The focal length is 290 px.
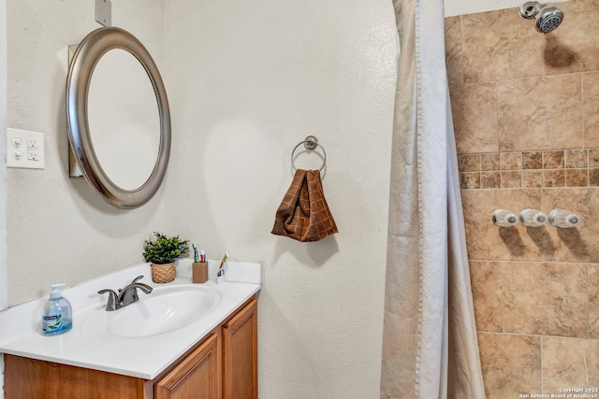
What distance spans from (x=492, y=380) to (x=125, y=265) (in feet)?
5.55

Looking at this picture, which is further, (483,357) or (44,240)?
(483,357)

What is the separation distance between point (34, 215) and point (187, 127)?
2.59 feet

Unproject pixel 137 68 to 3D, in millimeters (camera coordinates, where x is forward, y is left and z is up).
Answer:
(1356, 748, 604)

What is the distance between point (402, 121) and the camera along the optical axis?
0.97 m

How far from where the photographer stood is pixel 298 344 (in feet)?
4.76

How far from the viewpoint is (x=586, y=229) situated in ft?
3.80

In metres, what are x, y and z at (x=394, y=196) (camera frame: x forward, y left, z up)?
(1.00, -0.32, 0.01)

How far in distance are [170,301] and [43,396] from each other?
0.50m

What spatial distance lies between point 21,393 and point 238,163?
1124 millimetres

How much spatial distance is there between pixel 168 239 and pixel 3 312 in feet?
2.17

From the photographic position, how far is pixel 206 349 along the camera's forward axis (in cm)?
101

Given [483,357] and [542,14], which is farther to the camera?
[483,357]

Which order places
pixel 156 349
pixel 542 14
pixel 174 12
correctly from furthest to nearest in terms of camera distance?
1. pixel 174 12
2. pixel 542 14
3. pixel 156 349

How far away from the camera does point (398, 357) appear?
3.15 feet

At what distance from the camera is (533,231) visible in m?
1.20

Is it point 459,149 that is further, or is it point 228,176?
point 228,176

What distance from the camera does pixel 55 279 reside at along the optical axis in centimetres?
106

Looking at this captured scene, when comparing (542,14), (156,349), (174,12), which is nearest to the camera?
(156,349)

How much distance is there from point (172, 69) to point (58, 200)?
900mm

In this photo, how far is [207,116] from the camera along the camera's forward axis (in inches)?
61.1

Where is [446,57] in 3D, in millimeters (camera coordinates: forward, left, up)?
(1279, -640, 618)

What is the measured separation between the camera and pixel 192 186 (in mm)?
1575
